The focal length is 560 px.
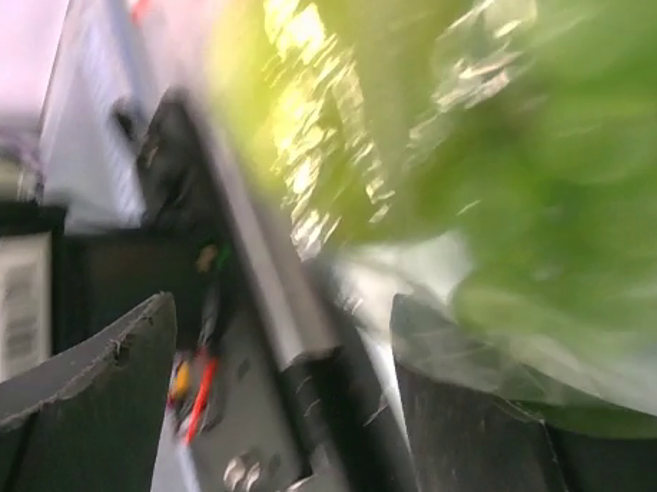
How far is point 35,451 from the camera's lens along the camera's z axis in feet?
0.218

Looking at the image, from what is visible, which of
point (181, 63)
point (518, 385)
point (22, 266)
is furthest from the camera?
point (181, 63)

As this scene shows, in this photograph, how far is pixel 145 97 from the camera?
0.318m

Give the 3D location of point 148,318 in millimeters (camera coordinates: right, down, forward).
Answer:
(-40, 16, 122)

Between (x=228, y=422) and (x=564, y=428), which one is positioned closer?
(x=564, y=428)

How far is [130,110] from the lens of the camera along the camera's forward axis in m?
0.335

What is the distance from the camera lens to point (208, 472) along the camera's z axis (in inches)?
10.45

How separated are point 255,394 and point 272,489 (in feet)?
0.125

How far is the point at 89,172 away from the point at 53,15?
0.150 m

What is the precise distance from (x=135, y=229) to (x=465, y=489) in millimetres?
176

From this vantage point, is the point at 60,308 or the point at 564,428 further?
the point at 60,308

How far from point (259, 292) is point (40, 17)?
1.243 ft

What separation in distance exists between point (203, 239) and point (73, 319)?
7.0cm

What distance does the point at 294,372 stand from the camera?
0.212 m

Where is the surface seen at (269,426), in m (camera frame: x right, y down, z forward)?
(-0.023, 0.071, 0.220)

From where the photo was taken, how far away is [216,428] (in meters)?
0.256

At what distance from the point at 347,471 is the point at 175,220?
132 mm

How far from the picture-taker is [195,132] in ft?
0.878

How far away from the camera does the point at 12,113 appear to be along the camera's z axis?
537 mm

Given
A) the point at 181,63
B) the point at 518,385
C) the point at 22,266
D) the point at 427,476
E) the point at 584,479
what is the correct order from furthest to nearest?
the point at 181,63 > the point at 22,266 > the point at 427,476 > the point at 518,385 > the point at 584,479

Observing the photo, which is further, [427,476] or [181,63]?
[181,63]

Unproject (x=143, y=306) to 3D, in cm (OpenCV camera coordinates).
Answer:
(-4.4, 1.4, 13.2)

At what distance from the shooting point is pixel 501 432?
0.077 metres
